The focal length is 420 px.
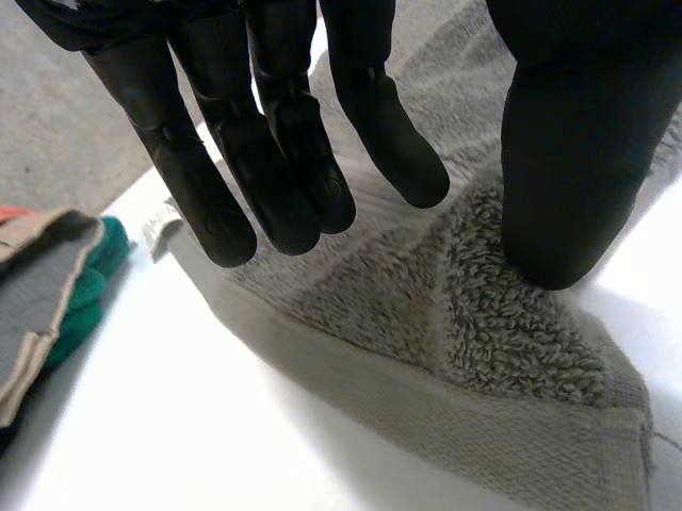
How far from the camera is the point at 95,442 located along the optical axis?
0.646ft

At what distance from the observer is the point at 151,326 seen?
250mm

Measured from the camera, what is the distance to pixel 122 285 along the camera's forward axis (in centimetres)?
31.2

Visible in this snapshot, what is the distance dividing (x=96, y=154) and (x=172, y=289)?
1.404ft

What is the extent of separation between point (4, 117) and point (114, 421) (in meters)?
0.52

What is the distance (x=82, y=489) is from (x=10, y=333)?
107 mm

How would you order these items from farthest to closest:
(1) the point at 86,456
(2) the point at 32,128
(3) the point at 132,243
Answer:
(2) the point at 32,128 → (3) the point at 132,243 → (1) the point at 86,456

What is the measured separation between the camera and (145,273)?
0.31m

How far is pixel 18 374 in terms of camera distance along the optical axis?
8.24 inches

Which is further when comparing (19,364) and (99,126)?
(99,126)

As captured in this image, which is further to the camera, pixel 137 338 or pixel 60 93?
pixel 60 93

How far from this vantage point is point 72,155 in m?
0.57

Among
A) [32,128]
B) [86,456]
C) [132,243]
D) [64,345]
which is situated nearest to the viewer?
[86,456]

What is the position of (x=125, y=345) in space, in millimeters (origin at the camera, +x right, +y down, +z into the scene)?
(-129, 52, 248)

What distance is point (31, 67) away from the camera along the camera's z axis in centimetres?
52.5

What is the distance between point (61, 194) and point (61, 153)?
5.5 cm

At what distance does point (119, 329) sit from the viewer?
26.5 cm

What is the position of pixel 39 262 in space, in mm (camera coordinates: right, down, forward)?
(-195, 2, 267)

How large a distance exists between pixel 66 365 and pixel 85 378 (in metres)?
0.03

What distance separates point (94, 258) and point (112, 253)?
0.04 meters

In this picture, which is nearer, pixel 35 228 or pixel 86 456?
pixel 86 456

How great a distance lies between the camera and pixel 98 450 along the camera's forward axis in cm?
19.1

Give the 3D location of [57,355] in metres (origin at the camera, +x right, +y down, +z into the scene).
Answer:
(-0.182, 0.061, 0.264)
